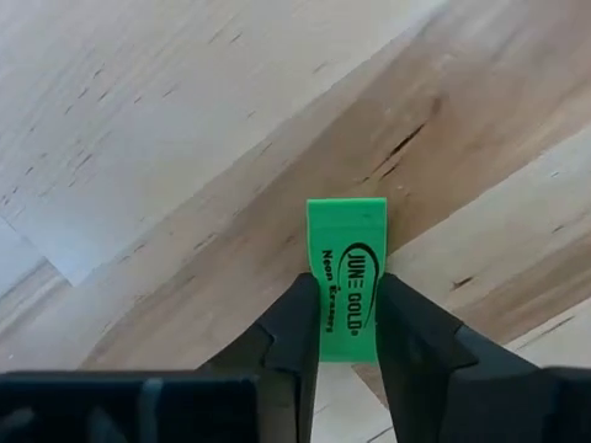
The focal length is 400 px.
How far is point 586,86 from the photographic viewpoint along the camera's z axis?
86 millimetres

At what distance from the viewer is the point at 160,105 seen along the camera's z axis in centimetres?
9.4

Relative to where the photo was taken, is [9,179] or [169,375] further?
[9,179]

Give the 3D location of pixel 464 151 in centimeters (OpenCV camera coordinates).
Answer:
(4.0, -1.6, 9.2)

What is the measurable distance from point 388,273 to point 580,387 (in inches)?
2.60

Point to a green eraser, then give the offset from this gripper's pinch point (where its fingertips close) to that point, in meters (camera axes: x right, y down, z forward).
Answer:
[347, 266], offset (-0.003, -0.009, -0.012)

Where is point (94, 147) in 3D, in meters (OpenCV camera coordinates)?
(-0.048, -0.018, 0.098)

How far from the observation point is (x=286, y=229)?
0.101 meters

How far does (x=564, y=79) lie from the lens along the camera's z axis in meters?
0.086

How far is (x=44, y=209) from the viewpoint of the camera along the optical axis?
0.339 feet

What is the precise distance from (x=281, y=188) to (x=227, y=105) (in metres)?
0.023

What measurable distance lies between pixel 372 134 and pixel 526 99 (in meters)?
0.036

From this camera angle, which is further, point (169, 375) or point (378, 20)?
point (378, 20)

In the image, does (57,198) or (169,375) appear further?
(57,198)

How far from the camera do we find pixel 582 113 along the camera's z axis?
8.8cm

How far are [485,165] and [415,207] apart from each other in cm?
1.9

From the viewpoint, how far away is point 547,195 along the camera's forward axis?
3.70 inches

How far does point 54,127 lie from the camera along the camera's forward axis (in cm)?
9.7
